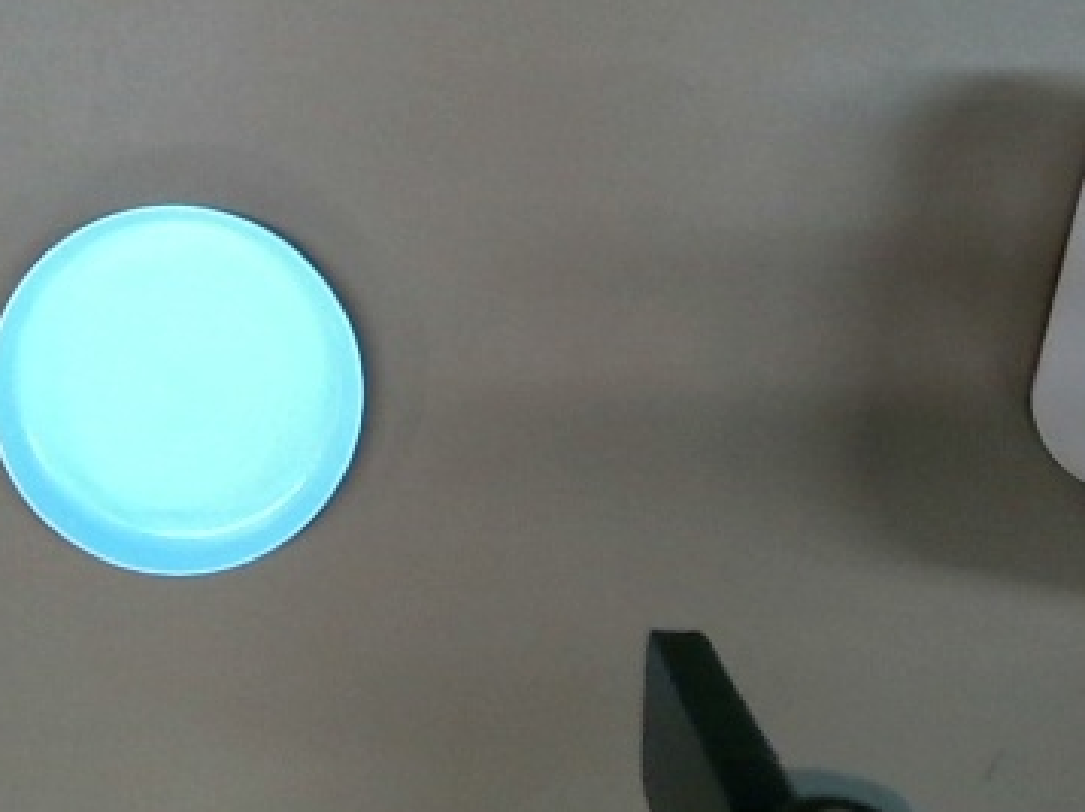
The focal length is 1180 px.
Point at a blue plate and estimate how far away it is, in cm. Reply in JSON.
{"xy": [174, 359], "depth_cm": 59.5}
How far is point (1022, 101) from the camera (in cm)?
58.6
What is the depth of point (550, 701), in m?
0.614
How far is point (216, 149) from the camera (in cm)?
58.9
